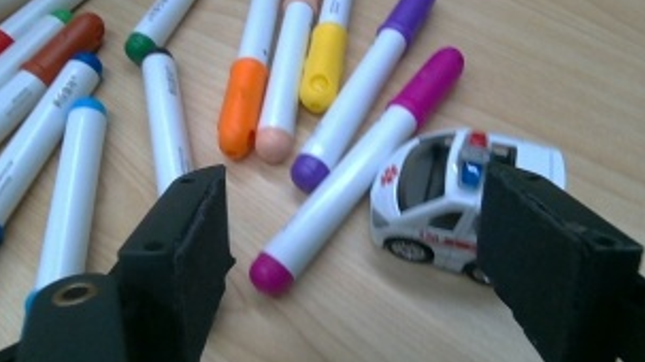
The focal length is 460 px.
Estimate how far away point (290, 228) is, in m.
0.160
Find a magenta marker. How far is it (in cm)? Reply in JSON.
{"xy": [358, 169], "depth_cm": 17.4}
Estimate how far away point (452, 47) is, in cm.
21.0
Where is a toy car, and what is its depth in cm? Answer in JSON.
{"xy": [460, 192], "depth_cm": 13.8}
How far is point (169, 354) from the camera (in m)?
0.071
